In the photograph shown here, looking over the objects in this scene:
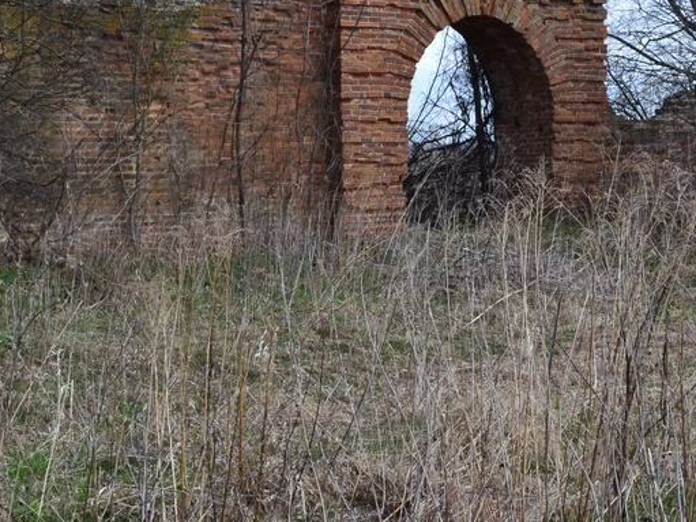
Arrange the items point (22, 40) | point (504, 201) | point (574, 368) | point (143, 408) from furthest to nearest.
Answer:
point (504, 201)
point (22, 40)
point (143, 408)
point (574, 368)

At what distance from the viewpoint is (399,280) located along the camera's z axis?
5370mm

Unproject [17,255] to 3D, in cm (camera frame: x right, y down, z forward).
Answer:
(-187, -4, 700)

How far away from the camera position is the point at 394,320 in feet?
19.7

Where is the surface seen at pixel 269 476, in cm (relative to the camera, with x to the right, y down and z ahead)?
(-21, 59, 338)

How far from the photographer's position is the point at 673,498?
3.11m

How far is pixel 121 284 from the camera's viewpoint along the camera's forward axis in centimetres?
631

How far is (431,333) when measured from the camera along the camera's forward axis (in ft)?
14.6

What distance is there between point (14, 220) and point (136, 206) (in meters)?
2.78

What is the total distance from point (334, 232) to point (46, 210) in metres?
2.82

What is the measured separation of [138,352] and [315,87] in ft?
20.7

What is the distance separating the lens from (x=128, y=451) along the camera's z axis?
13.0 ft

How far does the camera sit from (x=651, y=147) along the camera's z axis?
500 inches

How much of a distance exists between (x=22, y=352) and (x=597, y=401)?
7.65 feet

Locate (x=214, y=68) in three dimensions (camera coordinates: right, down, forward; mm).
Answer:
(-1194, -1744, 10758)

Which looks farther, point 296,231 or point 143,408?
point 296,231

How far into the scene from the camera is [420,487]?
270cm

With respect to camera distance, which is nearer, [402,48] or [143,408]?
[143,408]

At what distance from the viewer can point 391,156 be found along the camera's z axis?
1104 centimetres

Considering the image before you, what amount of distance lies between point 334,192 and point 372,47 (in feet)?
4.56

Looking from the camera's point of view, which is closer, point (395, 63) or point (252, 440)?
point (252, 440)

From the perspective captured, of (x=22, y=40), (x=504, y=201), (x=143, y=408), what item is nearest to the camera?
(x=143, y=408)

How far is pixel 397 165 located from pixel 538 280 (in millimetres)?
8118
